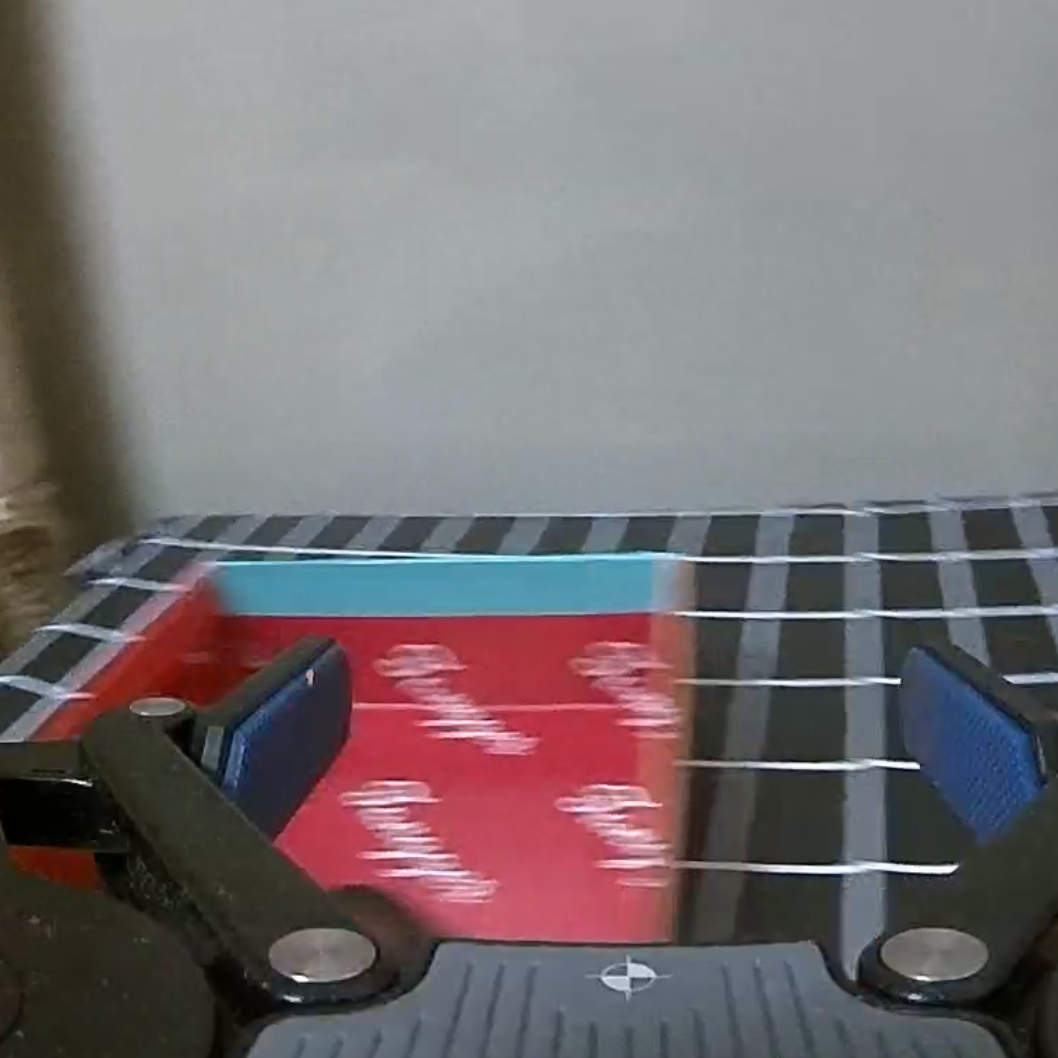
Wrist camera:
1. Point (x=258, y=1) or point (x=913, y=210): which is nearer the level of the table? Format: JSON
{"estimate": "point (x=913, y=210)"}
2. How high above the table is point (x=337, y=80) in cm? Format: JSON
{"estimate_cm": 22.0}
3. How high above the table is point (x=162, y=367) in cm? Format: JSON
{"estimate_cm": 7.2}
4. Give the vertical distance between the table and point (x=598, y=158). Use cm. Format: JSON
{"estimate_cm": 16.5}
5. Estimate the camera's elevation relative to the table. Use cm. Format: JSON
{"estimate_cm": 20.7}
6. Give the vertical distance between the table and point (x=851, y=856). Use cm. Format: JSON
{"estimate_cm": 0.0}
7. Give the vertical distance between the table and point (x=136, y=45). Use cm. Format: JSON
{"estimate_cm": 26.2}
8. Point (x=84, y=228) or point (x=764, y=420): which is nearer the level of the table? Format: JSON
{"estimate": "point (x=764, y=420)"}
